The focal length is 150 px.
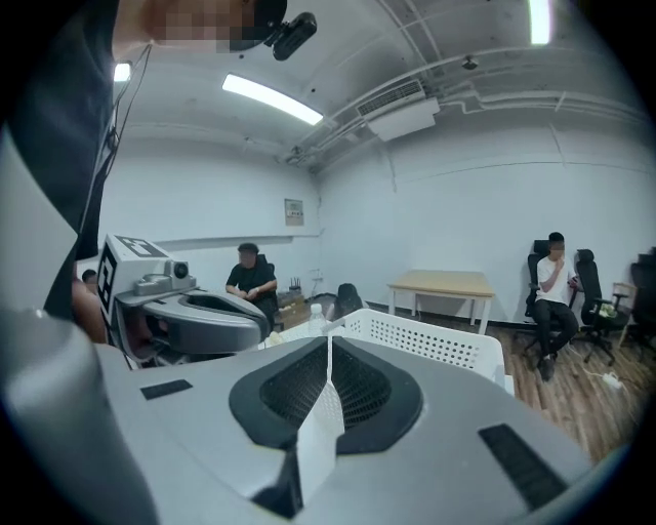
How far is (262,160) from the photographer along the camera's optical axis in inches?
101.30

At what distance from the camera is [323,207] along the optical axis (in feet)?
11.251

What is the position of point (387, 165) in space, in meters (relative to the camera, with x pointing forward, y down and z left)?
(2.276, -1.598, -0.987)

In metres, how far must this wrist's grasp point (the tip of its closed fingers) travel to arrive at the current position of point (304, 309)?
3.060

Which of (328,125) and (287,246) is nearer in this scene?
(328,125)

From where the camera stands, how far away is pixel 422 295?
2.128 meters

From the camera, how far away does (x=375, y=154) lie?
7.814 feet

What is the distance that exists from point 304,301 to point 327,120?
3.338m

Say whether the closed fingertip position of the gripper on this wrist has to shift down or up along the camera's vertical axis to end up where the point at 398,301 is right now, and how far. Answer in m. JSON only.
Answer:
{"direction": "down", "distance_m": 0.629}

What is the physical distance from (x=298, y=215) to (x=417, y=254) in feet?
7.914

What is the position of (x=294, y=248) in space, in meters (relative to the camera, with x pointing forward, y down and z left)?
(3.248, -0.265, 0.724)

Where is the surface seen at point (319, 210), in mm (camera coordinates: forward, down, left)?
(3575, -1193, 226)

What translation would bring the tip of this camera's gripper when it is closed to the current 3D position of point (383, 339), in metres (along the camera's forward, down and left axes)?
(0.289, 0.167, -0.161)

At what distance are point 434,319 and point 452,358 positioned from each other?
2.235 m

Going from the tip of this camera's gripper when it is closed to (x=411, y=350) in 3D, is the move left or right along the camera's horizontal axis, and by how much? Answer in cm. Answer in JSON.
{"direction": "right", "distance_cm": 21.5}

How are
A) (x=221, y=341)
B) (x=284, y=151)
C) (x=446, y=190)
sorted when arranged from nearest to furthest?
1. (x=221, y=341)
2. (x=446, y=190)
3. (x=284, y=151)

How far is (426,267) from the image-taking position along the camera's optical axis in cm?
208.8

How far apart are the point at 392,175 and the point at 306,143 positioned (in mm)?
1719

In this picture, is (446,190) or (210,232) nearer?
(446,190)

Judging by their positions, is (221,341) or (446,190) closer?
(221,341)

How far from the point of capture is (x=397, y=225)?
2.344m

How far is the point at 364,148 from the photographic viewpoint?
250.2 cm

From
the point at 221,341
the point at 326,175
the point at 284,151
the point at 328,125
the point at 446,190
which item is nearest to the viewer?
the point at 221,341

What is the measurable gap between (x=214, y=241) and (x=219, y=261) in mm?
348

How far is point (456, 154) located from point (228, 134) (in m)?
3.420

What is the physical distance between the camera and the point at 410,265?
7.448 feet

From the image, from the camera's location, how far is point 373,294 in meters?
2.810
